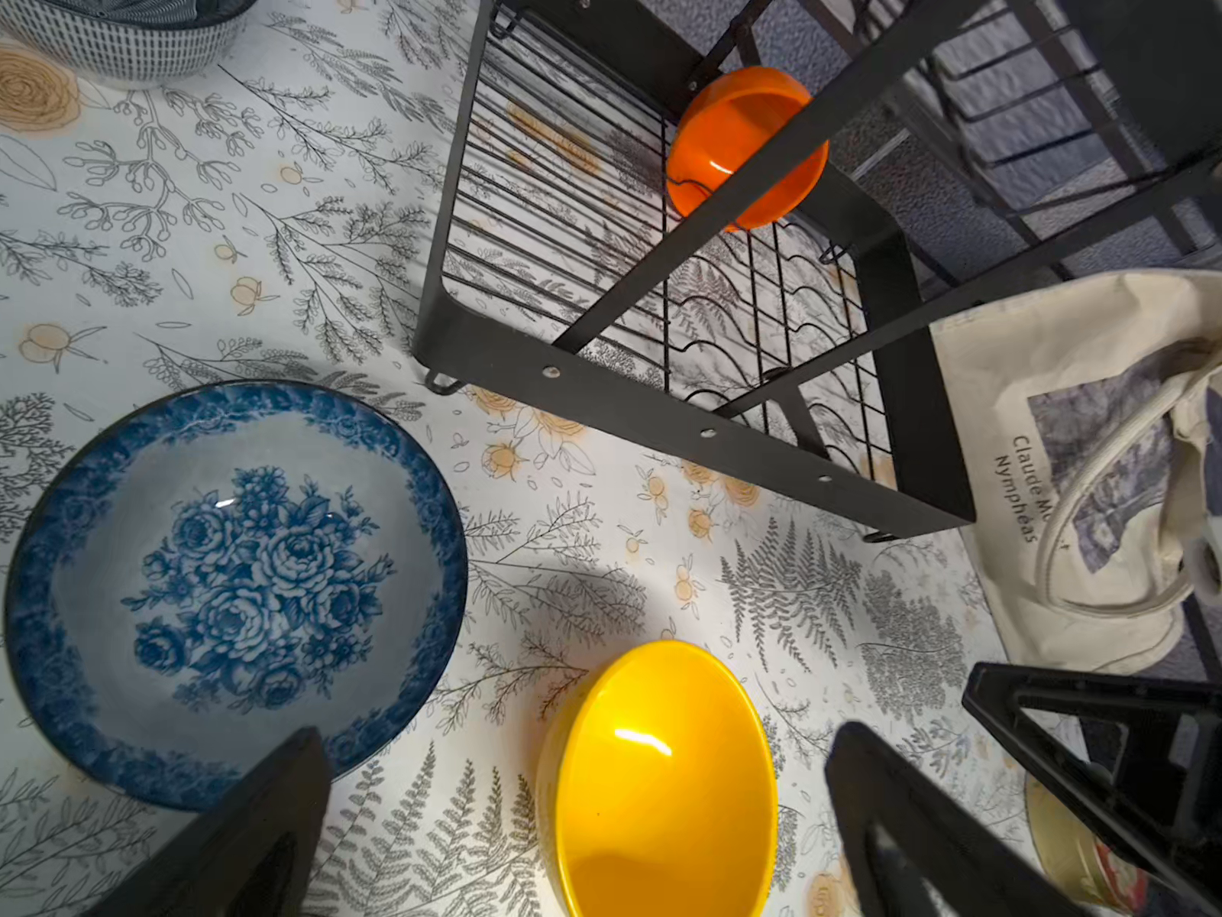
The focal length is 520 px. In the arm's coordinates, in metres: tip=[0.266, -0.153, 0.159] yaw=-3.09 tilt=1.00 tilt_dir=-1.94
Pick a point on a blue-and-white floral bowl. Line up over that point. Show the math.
Blue-and-white floral bowl: pixel (235, 586)
Going straight down, the gripper lands at: (383, 717)
Gap right in the image ≈ -0.060 m
Gap up in the image ≈ 0.041 m
Image right, in the arm's axes = (cos(yaw), sin(yaw)) = (cos(-3.09), sin(-3.09)) = (-0.999, -0.052)
Image up, in the arm's axes = (-sin(yaw), cos(yaw)) = (0.052, -0.999)
Move = gap right × image right + gap up × image up = -0.060 × (-0.999, -0.052) + 0.041 × (0.052, -0.999) = (0.062, -0.038) m
New position = tip + move = (0.266, -0.153) + (0.062, -0.038) = (0.328, -0.191) m
Length of the move = √(0.062² + (-0.038)²) = 0.073 m
Already lined up (within 0.02 m)? 0.073 ≥ 0.02, so no
